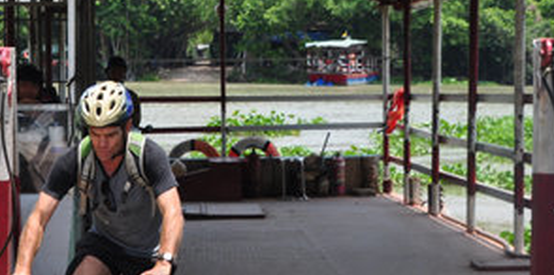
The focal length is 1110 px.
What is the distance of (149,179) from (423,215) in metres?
7.16

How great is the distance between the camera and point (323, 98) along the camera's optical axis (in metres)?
12.9

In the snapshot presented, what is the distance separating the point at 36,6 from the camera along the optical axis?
8335 millimetres

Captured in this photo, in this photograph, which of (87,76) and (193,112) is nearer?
(87,76)

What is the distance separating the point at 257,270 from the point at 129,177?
142 inches

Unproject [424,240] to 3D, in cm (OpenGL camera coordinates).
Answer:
(125, -88, -965)

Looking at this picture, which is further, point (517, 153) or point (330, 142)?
point (330, 142)

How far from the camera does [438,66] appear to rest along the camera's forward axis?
38.0ft

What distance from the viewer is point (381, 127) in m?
13.0

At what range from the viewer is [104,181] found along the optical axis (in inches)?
181

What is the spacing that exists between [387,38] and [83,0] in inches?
232

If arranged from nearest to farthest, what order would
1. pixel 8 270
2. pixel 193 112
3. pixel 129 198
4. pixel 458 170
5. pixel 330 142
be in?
1. pixel 129 198
2. pixel 8 270
3. pixel 458 170
4. pixel 330 142
5. pixel 193 112

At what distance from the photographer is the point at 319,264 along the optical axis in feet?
27.2

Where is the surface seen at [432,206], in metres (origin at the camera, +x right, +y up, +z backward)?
(1.55, -0.69, -11.42)

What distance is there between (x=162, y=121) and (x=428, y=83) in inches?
846

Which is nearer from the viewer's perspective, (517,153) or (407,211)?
(517,153)

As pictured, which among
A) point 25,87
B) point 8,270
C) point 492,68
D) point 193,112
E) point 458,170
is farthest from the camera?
point 492,68

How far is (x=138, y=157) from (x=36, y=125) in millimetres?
2590

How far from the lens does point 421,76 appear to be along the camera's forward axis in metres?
65.9

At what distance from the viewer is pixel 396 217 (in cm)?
1127

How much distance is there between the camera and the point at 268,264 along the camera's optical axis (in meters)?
8.30

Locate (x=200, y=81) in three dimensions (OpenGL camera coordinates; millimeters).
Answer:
(-3338, 2438, -48564)

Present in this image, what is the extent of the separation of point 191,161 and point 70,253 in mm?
5626
